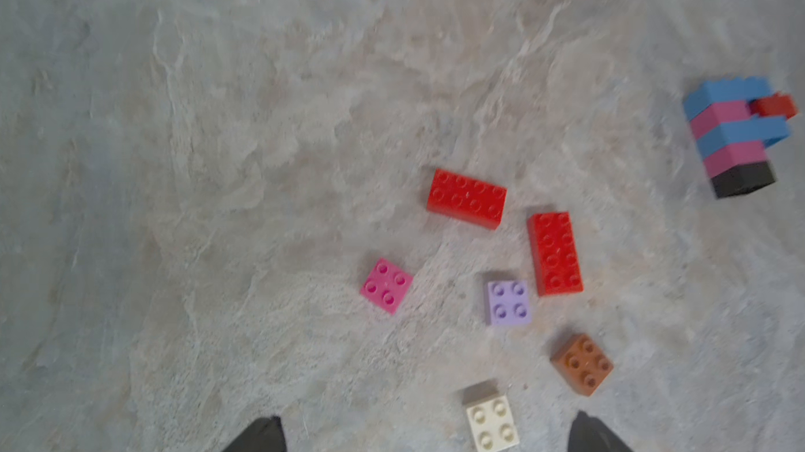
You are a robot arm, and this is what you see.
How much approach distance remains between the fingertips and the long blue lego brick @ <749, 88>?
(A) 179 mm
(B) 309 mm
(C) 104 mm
B

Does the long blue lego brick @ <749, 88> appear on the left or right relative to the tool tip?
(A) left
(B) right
B

